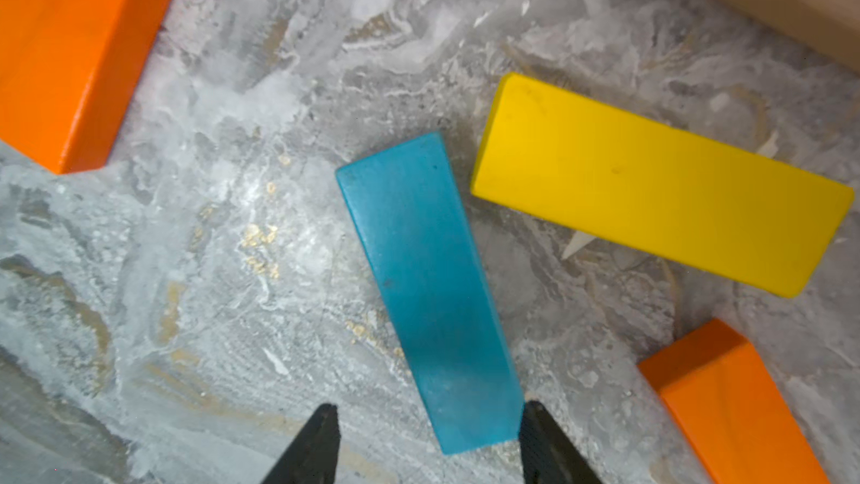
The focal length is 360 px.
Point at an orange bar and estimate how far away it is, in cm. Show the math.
Pixel: (708, 376)
Opposite edges: (713, 479), (796, 424)
Span in the image = √((796 - 713)² + (479 - 424)²) = 100 px
Physical span ≈ 2.9 cm
Distance from the camera = focal length × physical span / span in the image = 360 × 2.9 / 100 = 10.4 cm
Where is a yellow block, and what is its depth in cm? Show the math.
Pixel: (582, 164)
Opposite edges: (485, 131), (827, 245)
Span in the image = √((827 - 485)² + (245 - 131)²) = 360 px
Physical span ≈ 9.2 cm
Distance from the camera = focal length × physical span / span in the image = 360 × 9.2 / 360 = 9.2 cm
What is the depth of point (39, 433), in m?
0.136
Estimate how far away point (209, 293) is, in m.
0.120
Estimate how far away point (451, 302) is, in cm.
10.0
